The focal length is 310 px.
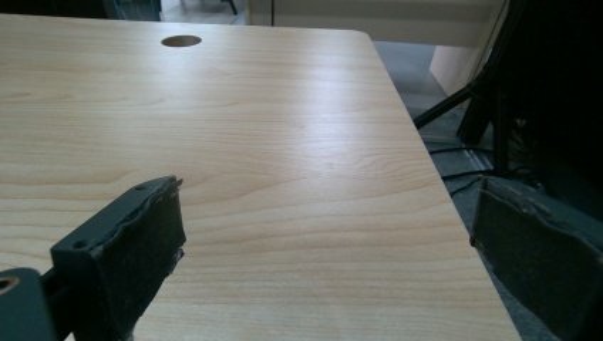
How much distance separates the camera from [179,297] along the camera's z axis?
0.13 metres

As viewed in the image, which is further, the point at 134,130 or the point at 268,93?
the point at 268,93

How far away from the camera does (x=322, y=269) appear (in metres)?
0.14

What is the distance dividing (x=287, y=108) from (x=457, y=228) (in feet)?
0.53

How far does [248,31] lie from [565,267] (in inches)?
17.81

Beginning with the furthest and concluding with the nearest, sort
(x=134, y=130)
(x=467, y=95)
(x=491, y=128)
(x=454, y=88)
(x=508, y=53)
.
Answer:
(x=454, y=88) > (x=491, y=128) > (x=467, y=95) > (x=508, y=53) > (x=134, y=130)

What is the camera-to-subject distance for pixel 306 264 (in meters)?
0.15

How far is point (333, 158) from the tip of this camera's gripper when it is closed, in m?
0.10

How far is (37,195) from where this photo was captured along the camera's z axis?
0.17m

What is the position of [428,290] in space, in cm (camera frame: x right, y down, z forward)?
(5.8, 5.5, 13.9)

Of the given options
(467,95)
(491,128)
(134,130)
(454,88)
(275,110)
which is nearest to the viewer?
(134,130)

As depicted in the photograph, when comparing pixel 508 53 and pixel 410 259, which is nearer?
pixel 410 259

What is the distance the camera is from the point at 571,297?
62 mm

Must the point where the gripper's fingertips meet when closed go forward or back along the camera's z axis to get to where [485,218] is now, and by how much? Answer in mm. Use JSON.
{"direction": "back", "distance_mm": 27}

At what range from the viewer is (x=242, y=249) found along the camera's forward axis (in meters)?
0.15

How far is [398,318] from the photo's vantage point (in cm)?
12.9

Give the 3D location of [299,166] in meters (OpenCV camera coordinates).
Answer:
(-0.001, -0.002, 0.205)

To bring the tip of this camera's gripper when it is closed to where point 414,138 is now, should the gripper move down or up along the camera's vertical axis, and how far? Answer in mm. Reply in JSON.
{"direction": "up", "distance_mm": 31}

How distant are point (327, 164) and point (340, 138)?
3.4 centimetres

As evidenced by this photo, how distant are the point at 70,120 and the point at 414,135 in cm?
26.8

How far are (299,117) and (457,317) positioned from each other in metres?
0.18

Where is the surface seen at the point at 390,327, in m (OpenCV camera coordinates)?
(0.037, 0.064, 0.126)

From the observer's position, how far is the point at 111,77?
0.993 ft

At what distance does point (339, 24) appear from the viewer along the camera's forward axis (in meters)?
1.50

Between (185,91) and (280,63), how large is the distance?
116 millimetres

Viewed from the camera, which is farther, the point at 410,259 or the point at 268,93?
the point at 268,93

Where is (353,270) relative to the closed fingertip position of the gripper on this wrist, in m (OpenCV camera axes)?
(0.016, 0.041, 0.033)
